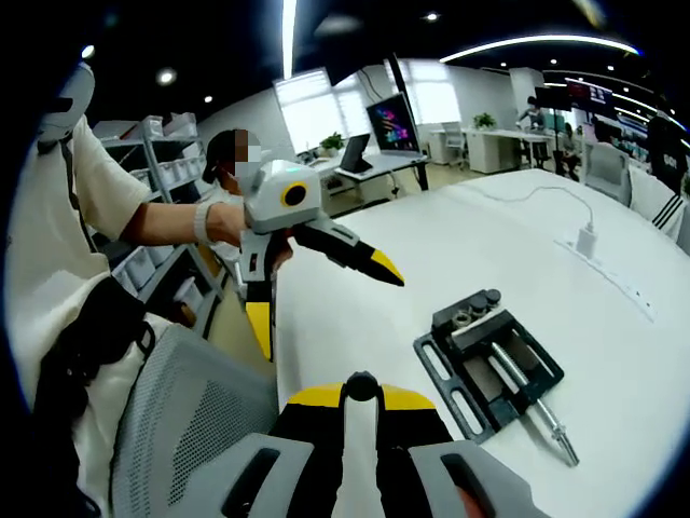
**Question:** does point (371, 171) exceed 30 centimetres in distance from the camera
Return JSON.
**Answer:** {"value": true}

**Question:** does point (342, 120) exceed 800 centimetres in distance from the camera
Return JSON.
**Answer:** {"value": false}

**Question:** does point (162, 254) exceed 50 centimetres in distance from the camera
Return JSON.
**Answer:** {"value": true}

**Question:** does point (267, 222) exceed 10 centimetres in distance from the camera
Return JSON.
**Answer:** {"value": true}

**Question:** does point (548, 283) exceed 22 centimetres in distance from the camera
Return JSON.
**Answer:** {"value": true}

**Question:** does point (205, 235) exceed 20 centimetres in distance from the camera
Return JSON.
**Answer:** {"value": true}

